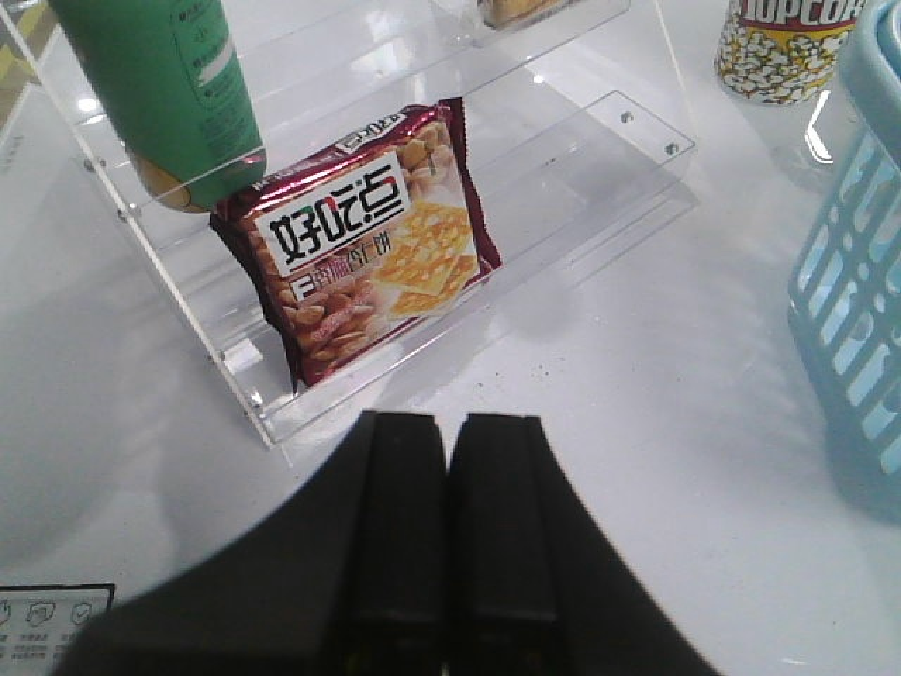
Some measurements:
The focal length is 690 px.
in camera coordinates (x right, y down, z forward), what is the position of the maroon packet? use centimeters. -4.2, -2.5, 37.5
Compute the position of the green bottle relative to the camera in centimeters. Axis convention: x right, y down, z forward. -12.2, -9.6, 30.1
